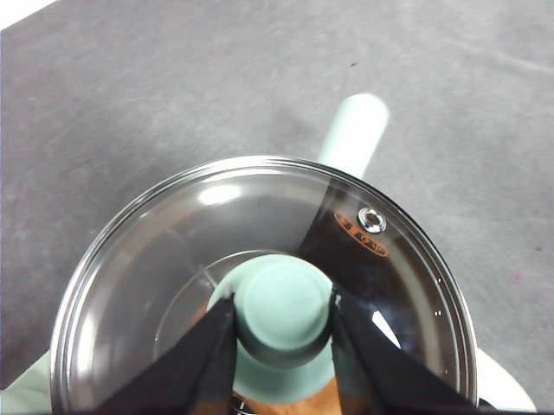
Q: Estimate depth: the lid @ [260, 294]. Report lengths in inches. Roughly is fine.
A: Looks like 4 in.
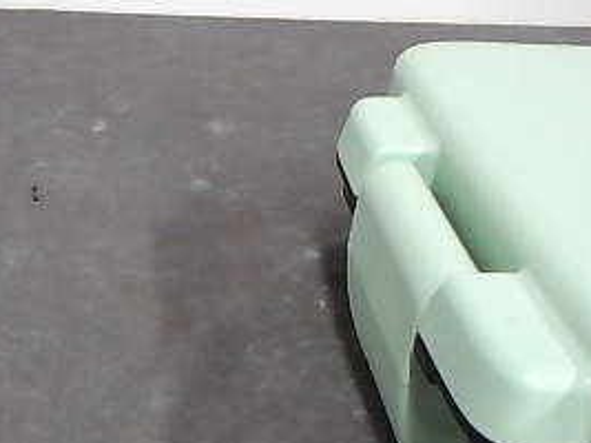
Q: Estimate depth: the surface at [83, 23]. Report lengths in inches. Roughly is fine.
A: Looks like 27 in.
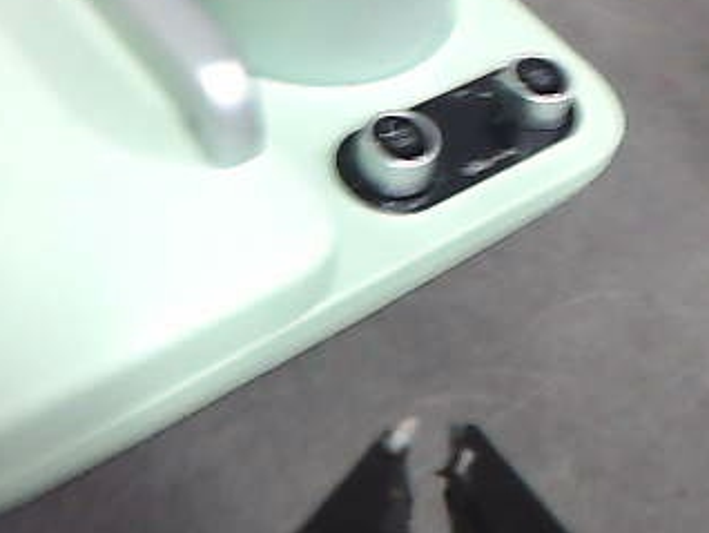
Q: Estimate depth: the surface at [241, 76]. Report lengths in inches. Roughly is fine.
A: Looks like 14 in.
